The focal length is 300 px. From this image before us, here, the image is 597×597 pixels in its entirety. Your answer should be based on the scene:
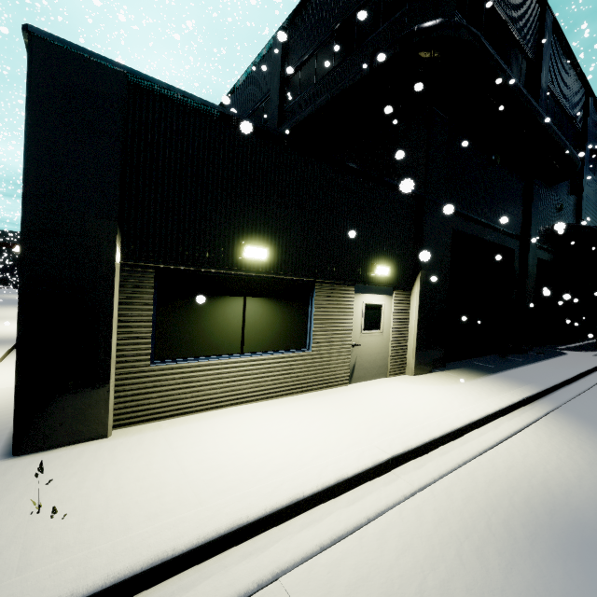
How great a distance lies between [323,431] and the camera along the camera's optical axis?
15.0 feet

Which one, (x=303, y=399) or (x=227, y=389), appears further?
(x=303, y=399)

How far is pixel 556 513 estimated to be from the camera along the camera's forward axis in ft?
11.3

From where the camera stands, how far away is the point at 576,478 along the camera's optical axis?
4156mm

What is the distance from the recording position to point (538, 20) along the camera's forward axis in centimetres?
1276

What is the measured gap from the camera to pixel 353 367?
7.16 m

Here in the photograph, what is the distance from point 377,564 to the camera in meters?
2.64

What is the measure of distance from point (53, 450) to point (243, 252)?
3.67 metres

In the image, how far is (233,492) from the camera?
3.09 metres

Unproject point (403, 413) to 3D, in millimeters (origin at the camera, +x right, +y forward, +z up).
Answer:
(1932, 5496, -2121)

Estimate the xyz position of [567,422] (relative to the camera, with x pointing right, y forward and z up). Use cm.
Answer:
(563, 625, -259)

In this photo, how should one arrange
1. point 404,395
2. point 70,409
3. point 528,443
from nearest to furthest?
point 70,409, point 528,443, point 404,395

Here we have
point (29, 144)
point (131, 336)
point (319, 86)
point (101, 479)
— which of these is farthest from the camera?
point (319, 86)

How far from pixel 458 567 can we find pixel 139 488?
313cm

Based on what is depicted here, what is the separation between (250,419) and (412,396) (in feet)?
11.9

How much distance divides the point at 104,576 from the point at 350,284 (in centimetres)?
589

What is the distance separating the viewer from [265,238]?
552 cm

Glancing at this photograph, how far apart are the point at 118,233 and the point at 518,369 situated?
11.7m

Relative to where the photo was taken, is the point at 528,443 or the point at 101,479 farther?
the point at 528,443

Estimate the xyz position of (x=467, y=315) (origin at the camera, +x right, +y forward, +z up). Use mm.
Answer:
(6208, 10945, -633)

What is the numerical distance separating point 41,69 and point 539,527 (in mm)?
7560

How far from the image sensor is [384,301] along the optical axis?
7734 mm

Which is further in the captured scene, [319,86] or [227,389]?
[319,86]
